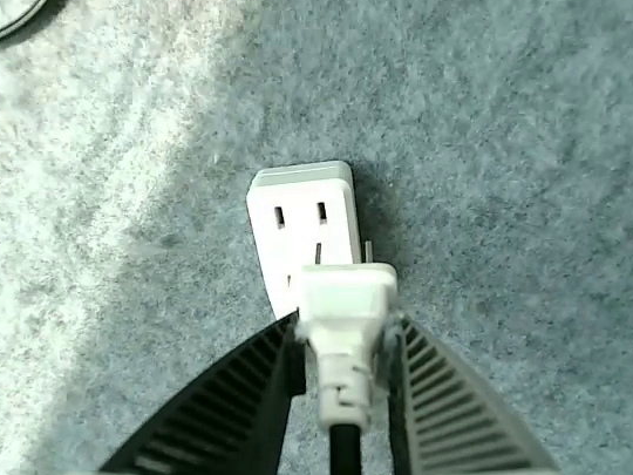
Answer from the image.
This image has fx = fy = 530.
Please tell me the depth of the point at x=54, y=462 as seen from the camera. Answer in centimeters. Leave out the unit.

22.6

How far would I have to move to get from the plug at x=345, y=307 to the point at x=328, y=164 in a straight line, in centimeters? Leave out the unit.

5.3

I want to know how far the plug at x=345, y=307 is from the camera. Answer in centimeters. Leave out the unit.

12.3

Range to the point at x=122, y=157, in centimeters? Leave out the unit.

16.7

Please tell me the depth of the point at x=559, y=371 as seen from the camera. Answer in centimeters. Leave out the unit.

19.1

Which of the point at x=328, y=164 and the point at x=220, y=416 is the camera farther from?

point at x=328, y=164

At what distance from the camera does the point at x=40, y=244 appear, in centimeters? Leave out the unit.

18.2

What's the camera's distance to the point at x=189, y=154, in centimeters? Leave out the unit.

16.5

